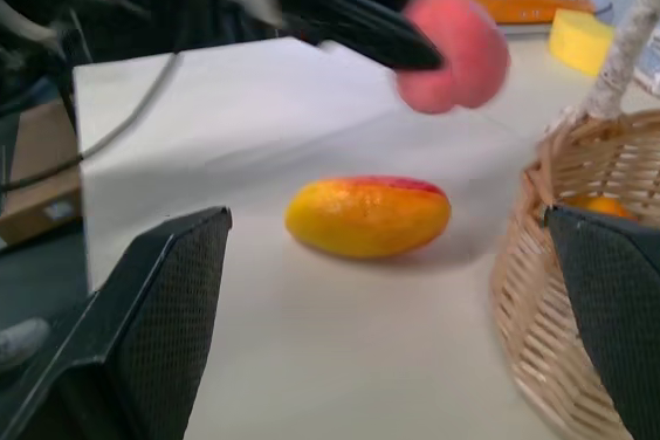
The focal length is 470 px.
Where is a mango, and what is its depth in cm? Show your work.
Position in the image: (361, 215)
Edge pixels: (286, 217), (449, 217)
Apparent size = 449 - 286 = 163 px
Physical size ≈ 10.4 cm
Distance from the camera = focal length · physical size / apparent size = 470 · 10.4 / 163 = 30.0 cm
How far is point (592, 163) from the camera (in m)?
0.28
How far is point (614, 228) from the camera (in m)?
0.08
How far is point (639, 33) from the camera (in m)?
0.23
